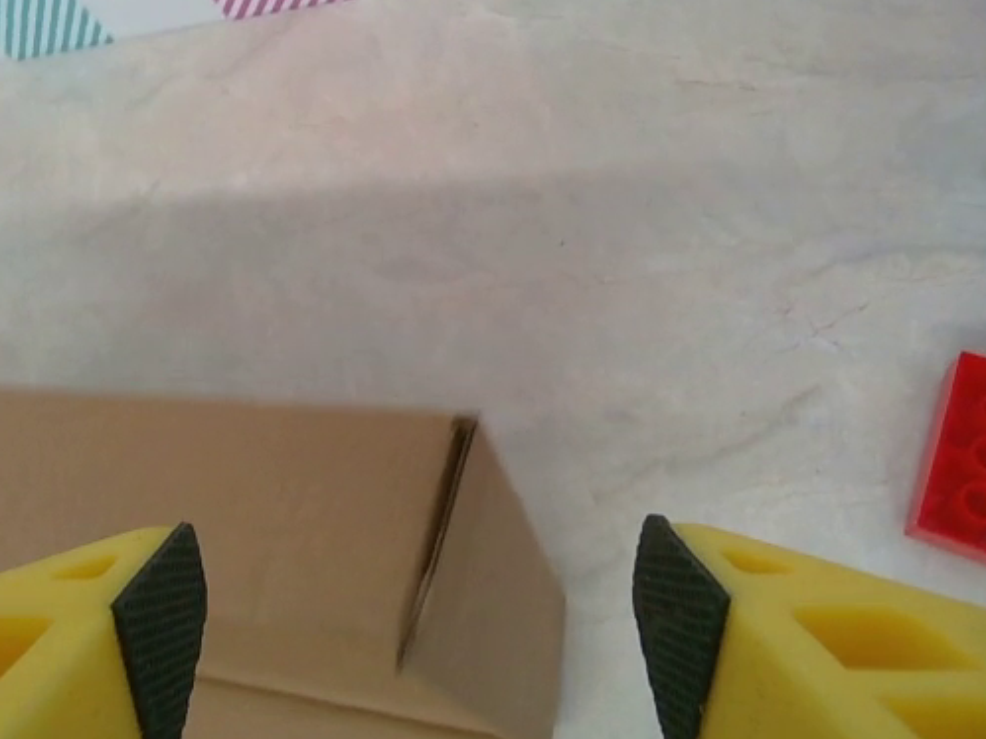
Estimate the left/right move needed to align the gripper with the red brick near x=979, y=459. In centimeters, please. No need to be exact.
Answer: Right by 18 centimeters.
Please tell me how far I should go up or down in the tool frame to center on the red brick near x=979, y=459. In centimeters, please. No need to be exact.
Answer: Down by 9 centimeters.
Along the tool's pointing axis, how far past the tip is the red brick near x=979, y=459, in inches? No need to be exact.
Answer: ~5 inches.
